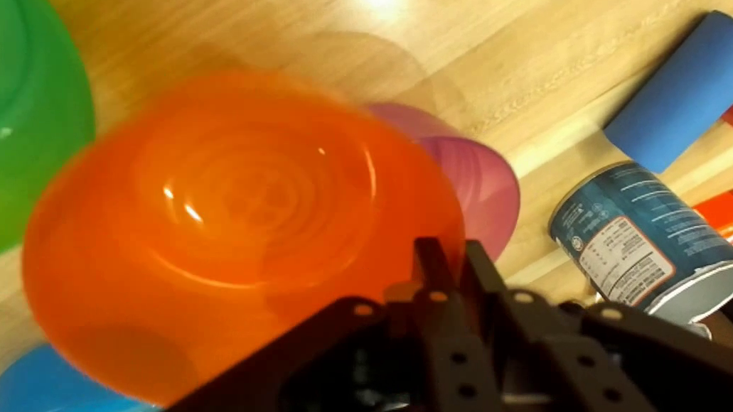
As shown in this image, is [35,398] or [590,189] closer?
[35,398]

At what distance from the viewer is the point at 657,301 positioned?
11.18 inches

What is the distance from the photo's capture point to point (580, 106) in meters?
0.282

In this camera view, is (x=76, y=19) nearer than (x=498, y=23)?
Yes

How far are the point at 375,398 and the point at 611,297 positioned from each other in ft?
0.775

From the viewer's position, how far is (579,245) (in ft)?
1.068

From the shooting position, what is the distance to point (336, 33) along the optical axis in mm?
199

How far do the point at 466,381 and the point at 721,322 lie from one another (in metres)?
2.797

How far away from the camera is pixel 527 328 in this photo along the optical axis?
114mm

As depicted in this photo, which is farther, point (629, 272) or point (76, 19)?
point (629, 272)

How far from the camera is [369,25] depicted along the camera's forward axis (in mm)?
202

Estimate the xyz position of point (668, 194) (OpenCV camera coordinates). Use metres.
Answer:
(0.182, -0.007, 0.318)

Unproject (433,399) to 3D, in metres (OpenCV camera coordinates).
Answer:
(0.011, 0.031, 0.084)

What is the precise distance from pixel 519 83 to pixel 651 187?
5.08 inches

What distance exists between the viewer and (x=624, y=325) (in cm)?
11.5

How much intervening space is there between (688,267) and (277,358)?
0.853 feet

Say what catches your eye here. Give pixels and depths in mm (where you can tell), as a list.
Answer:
- blue cylinder [693, 90]: 258 mm
- translucent pink plastic bowl [481, 183]
- translucent orange plastic bowl [237, 196]

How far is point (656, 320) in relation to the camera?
4.71 inches
